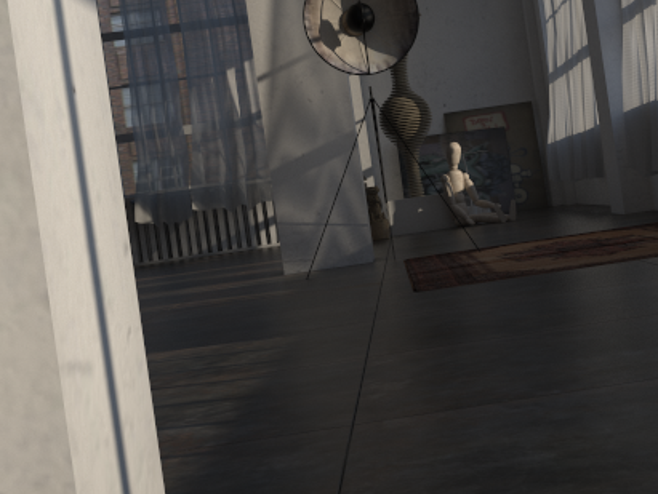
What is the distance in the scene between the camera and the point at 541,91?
17752 millimetres

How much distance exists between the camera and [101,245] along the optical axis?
5.07ft

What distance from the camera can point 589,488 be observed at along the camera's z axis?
1832mm

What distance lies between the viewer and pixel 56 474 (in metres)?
1.30

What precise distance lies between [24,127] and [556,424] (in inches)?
50.6

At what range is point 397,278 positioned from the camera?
23.2 ft

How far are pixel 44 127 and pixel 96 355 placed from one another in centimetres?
24

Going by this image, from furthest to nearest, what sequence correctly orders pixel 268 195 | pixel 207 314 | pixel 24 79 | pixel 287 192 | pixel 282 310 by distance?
pixel 268 195 → pixel 287 192 → pixel 207 314 → pixel 282 310 → pixel 24 79

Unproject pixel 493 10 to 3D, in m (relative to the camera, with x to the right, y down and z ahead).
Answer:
(2.12, -3.07, 18.12)

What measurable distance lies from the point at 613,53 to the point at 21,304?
10469 millimetres

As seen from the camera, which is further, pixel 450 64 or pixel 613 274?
pixel 450 64

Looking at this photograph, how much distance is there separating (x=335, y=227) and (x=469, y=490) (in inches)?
294

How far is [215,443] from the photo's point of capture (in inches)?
107

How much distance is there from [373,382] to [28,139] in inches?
79.1

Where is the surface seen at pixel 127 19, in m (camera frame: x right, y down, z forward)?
(-2.52, -2.87, 18.12)

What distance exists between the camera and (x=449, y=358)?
136 inches

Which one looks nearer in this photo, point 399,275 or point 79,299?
point 79,299

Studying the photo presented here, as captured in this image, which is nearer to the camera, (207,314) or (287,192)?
(207,314)

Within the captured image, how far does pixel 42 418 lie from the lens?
1304 mm

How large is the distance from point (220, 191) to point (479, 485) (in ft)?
51.0

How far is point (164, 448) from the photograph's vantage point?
276cm

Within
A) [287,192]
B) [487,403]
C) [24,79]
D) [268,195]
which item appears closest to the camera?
[24,79]

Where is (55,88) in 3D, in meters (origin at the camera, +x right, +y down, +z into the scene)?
(-0.27, -0.16, 1.43)
